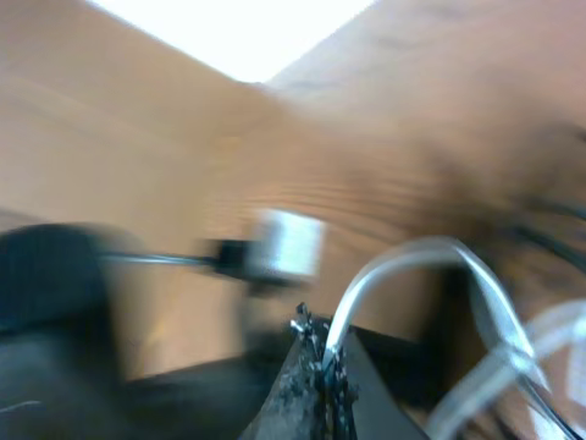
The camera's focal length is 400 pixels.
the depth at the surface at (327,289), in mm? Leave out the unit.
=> 342
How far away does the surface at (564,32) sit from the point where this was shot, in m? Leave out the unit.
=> 0.219
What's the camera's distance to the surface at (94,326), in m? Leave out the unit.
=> 0.121
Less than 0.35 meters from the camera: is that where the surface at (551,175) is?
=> yes
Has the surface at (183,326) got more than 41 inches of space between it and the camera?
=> no
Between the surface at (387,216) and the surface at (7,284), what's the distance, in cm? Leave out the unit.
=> 24.3
